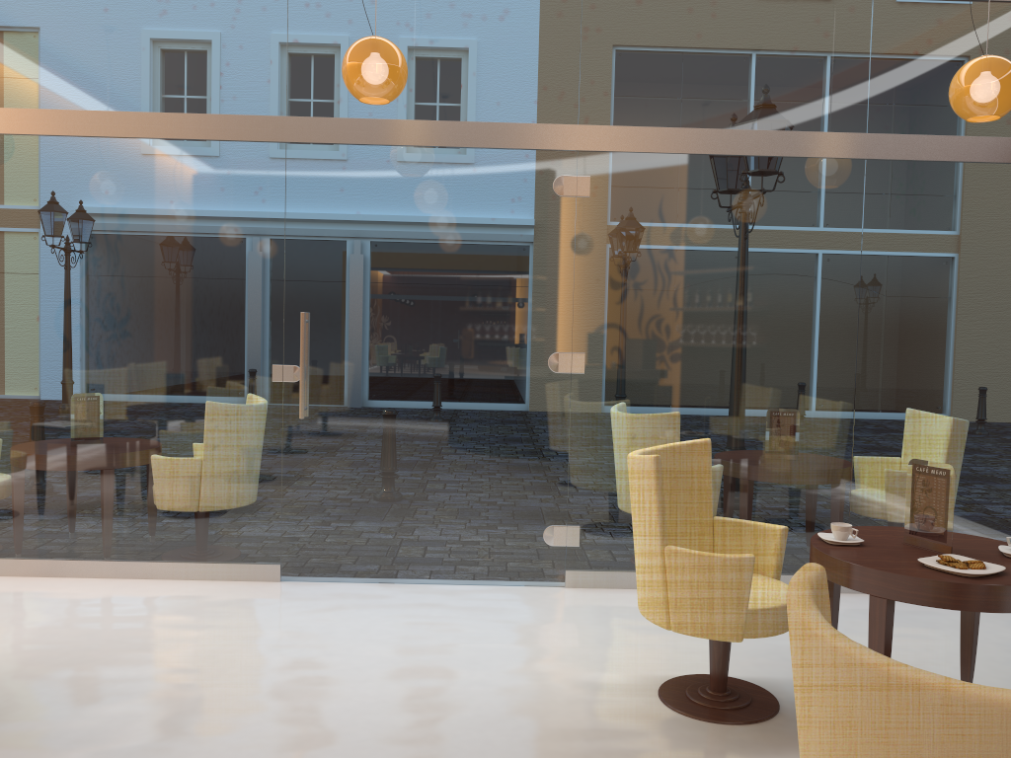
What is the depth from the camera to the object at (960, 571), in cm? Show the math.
Opposite edges: (920, 557), (994, 574)
Physical size across the line of sight: about 26.3 cm
Size in the image = sqrt((994 - 920)^2 + (574 - 557)^2) = 76 px
Focal length: about 880 px
Depth = focal length * physical size / size in the image = 880 * 26.3 / 76 = 304.5 cm
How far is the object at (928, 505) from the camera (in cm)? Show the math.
Opposite edges: (926, 462), (926, 549)
Physical size across the line of sight: about 33.0 cm
Size in the image = 549 - 462 = 87 px
Depth = focal length * physical size / size in the image = 880 * 33.0 / 87 = 333.8 cm
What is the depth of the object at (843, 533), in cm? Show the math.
Opposite edges: (818, 537), (862, 538)
Physical size across the line of sight: about 17.2 cm
Size in the image = sqrt((862 - 818)^2 + (538 - 537)^2) = 44 px
Depth = focal length * physical size / size in the image = 880 * 17.2 / 44 = 344.0 cm
